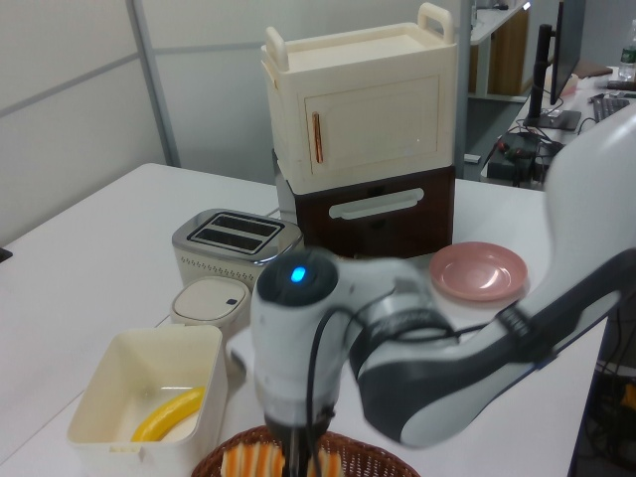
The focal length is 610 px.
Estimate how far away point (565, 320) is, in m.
0.468
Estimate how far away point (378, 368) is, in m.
0.498
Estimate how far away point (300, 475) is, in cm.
66.3
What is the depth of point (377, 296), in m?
0.532
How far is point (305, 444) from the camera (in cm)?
63.9
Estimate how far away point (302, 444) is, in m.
0.638
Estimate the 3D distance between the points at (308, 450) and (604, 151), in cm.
43.7
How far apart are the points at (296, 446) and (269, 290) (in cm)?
22.5
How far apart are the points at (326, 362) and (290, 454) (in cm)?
17.6
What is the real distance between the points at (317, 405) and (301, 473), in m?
0.130
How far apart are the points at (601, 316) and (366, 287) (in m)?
0.191
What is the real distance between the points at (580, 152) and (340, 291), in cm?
23.0
